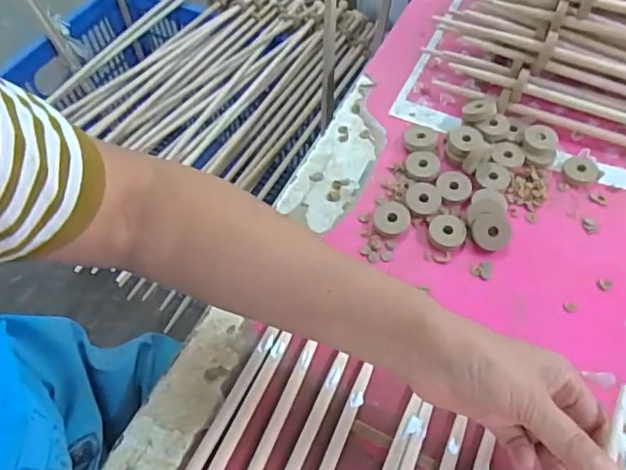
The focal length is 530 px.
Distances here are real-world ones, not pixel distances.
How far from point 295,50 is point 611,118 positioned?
62.7cm

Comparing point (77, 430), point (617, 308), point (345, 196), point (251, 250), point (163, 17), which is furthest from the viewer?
point (163, 17)

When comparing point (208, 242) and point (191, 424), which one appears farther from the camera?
point (191, 424)

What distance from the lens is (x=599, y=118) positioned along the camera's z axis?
0.541 metres

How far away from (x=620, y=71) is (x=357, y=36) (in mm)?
601

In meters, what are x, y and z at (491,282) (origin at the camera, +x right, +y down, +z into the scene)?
(0.163, 0.043, 0.467)

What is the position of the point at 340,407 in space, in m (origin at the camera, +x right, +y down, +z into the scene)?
(0.022, 0.134, 0.409)

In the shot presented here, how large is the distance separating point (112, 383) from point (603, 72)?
569 mm

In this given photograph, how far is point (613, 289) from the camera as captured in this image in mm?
450

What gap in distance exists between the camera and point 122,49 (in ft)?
3.912

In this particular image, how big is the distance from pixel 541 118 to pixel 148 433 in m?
0.484

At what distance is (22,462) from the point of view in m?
0.267

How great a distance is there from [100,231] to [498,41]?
460mm

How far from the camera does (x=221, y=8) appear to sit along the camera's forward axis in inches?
43.65

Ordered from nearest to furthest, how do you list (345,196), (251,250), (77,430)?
(251,250) < (77,430) < (345,196)

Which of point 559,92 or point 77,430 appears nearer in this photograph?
point 77,430

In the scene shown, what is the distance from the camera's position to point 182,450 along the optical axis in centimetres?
40.6

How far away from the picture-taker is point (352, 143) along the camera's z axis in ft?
1.847

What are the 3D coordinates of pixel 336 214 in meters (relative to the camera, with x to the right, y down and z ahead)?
(0.025, -0.020, 0.520)

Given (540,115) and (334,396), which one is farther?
(540,115)

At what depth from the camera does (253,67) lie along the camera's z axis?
3.344 ft

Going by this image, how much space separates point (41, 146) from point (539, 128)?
46.1cm

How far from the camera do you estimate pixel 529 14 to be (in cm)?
54.9
